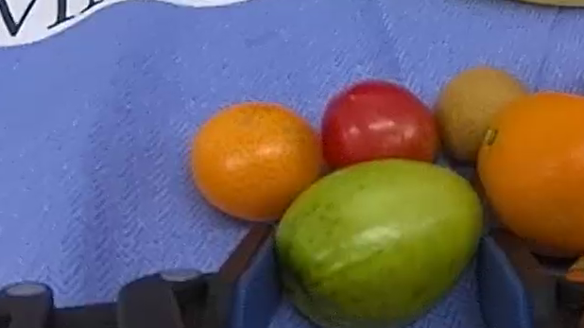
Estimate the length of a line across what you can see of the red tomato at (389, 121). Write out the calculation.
Actual span ≈ 2.8 cm
Endpoints: (321, 127), (434, 118)
Span in the image = sqrt((434 - 321)^2 + (127 - 118)^2) = 113 px
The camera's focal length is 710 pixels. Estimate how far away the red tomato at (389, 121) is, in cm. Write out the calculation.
Depth = focal length * actual span / span in the image = 710 * 2.8 / 113 = 17.6 cm
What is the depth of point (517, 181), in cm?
14.8
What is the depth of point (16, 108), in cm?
20.4
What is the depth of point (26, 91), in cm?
21.0
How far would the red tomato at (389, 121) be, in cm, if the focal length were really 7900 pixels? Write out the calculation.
Depth = focal length * actual span / span in the image = 7900 * 2.8 / 113 = 195.8 cm
